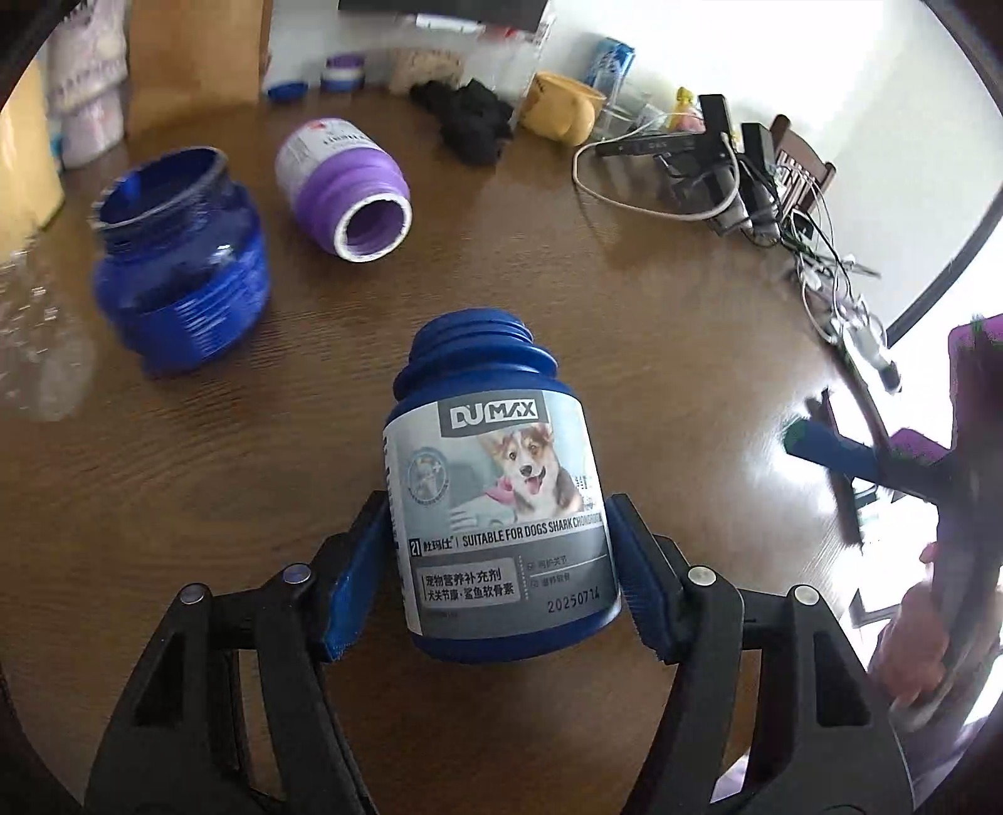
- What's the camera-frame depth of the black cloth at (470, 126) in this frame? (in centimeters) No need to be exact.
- 28 cm
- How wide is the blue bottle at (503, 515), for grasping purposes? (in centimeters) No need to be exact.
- 5 cm
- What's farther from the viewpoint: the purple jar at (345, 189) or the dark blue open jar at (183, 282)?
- The purple jar
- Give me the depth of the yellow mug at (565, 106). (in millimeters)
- 343 mm
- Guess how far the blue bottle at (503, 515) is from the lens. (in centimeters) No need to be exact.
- 8 cm
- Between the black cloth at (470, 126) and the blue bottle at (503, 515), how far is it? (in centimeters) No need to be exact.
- 33 cm
